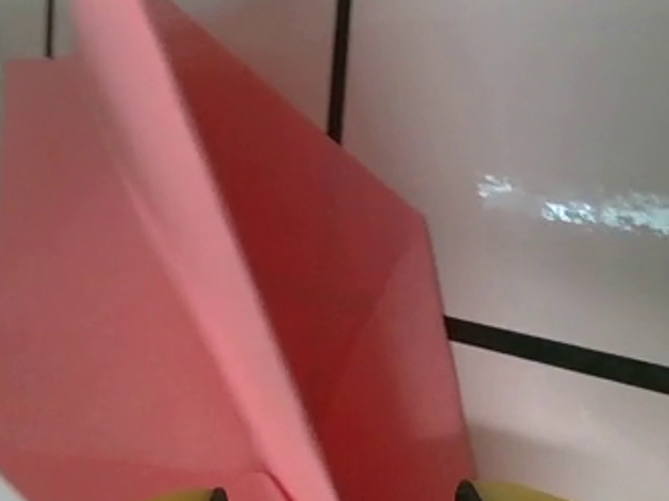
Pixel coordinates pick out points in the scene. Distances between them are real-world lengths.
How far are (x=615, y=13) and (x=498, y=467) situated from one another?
0.241 ft

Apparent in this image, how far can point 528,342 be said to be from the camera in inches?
5.01

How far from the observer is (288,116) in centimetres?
15.5

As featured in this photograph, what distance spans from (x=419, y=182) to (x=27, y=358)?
77 mm

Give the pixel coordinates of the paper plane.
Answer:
(205, 326)

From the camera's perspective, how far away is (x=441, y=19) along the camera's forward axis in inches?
5.23

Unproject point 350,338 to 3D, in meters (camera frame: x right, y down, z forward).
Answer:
(0.003, 0.016, 0.144)

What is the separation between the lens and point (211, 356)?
14.5 cm

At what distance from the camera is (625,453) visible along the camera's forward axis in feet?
0.39

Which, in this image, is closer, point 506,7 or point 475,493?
point 475,493

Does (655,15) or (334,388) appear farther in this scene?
(334,388)

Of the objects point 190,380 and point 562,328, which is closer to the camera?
point 562,328

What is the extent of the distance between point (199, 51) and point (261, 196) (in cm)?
3.8

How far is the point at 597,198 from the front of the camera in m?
0.12

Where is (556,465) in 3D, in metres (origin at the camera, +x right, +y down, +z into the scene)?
(0.035, 0.034, 0.126)

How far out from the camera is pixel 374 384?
0.462 ft

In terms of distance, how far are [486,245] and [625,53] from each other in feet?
0.12

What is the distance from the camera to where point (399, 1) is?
0.14 m
